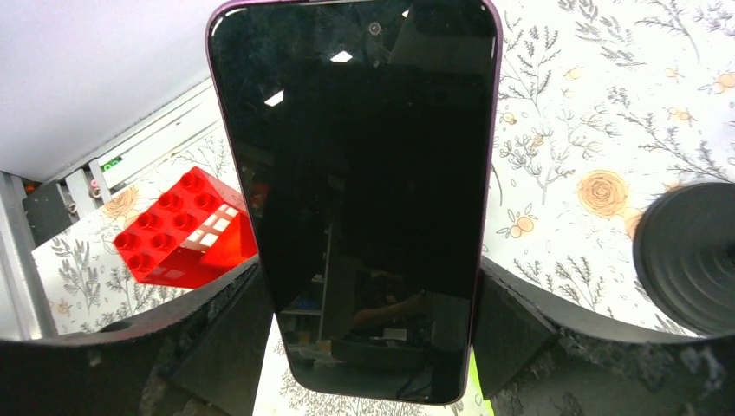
> Checking: how far is the phone at 355,173 from my camera right now?
10.0 centimeters from the camera.
> How distant is the phone at 355,173 from the spot at pixel 213,381?
6.2 centimeters or so.
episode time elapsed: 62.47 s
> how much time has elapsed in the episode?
62.47 s
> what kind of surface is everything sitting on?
white surface with a floral print
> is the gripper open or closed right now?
closed around a phone
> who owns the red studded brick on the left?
Can't tell who owns it from a photo.
